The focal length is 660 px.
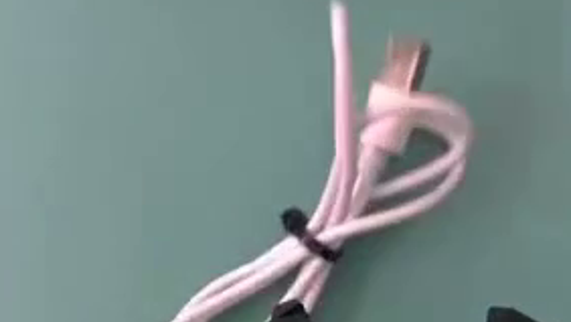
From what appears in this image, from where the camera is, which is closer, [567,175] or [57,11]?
[567,175]

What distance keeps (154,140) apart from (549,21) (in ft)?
0.50

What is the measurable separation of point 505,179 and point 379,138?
0.155ft

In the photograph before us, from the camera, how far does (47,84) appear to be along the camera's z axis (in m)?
0.27

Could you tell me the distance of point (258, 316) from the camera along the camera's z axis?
227 millimetres

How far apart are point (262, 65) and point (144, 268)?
87 millimetres

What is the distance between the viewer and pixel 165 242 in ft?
0.81

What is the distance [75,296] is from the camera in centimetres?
25.0

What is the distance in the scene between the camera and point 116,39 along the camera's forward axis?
0.27 metres

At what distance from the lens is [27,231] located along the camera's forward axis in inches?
10.28

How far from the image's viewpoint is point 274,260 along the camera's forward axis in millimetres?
224

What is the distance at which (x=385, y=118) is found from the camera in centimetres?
21.5

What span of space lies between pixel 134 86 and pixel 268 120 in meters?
0.06

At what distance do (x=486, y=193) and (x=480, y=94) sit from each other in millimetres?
36

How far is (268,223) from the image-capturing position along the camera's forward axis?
0.24m

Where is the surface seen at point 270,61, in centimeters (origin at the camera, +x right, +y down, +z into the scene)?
(-0.5, -3.7, 25.2)

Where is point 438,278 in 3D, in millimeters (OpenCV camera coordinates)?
(52, 40, 218)

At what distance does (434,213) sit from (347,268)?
3.6 centimetres

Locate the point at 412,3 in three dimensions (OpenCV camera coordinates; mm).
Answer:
(47, -58, 244)

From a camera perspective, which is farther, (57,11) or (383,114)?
(57,11)
